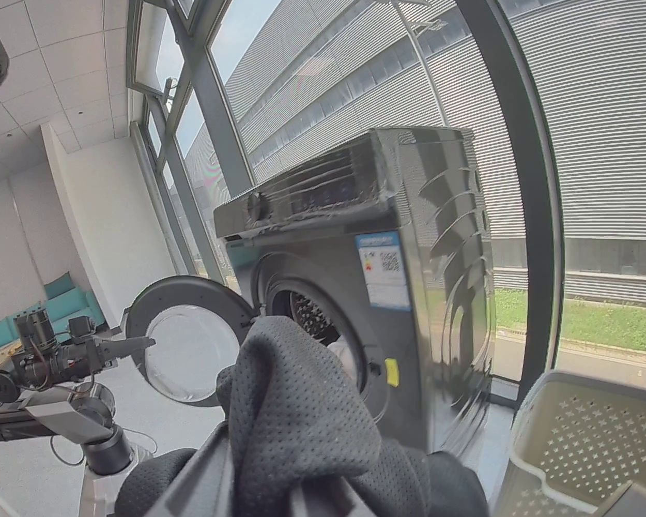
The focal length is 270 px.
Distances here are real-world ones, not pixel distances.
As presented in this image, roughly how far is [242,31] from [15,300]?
5074 mm

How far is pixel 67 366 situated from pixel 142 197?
4.63m

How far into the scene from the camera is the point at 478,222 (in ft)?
1.77

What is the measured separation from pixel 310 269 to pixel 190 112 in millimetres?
2462

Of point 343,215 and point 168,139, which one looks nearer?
point 343,215

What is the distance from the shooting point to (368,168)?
32.4cm

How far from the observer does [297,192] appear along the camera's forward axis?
17.03 inches

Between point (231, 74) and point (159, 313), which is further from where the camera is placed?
point (231, 74)

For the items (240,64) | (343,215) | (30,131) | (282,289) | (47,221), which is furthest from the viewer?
(47,221)

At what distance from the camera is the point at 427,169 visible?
38.7 centimetres

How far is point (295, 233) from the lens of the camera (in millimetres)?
481

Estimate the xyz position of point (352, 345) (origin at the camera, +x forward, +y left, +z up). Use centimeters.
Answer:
(49.8, -5.8, -16.2)

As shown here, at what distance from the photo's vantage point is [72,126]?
262.6cm

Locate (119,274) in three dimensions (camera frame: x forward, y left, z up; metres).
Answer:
(3.526, 3.259, -0.219)

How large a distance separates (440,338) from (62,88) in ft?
13.15

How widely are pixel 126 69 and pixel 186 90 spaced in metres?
1.15

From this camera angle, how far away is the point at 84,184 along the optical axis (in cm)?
321.7

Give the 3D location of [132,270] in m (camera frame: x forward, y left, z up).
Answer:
(3.680, 3.091, -0.166)

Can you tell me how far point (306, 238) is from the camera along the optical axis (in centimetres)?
46.2

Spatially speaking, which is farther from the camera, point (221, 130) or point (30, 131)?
point (30, 131)

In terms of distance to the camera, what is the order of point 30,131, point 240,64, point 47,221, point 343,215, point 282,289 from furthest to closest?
point 47,221 → point 30,131 → point 240,64 → point 282,289 → point 343,215

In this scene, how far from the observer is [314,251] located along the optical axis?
0.47 m

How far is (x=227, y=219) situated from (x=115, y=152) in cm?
465.8
